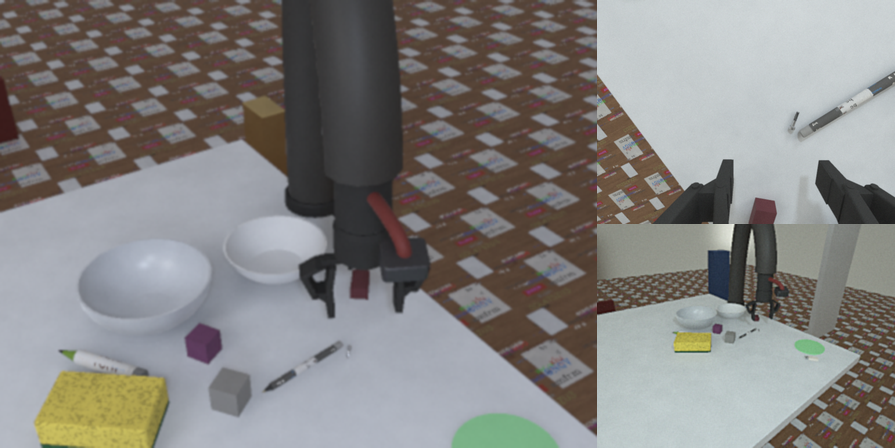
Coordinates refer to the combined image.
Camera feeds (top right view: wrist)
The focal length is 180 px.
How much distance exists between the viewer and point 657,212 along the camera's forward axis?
1.18 meters

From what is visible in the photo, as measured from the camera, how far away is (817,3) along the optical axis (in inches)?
5.63

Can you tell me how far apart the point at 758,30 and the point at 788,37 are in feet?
0.08

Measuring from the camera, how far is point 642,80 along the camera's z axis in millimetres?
163

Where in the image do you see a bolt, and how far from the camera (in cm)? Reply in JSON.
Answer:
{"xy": [794, 122], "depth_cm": 17.0}

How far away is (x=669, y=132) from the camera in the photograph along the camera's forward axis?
17.9 centimetres

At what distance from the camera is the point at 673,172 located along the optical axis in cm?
19.4

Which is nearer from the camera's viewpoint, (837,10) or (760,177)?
(837,10)

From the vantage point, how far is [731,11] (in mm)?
145

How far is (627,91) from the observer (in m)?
0.17

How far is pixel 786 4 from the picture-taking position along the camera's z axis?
5.65 inches

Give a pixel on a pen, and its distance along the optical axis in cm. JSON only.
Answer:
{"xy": [848, 105], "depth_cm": 16.0}

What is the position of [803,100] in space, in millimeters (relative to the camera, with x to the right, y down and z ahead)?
(52, -10, 168)

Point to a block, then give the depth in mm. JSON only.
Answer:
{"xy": [763, 211], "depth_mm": 188}

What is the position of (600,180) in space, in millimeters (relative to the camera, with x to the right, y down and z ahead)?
(-873, 411, 1100)

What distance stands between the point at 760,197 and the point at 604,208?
142.7 centimetres

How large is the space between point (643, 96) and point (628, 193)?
1.26 m

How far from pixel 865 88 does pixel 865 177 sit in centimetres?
9.7

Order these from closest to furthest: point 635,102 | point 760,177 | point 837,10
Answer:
point 837,10 → point 635,102 → point 760,177

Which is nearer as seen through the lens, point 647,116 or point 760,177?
point 647,116
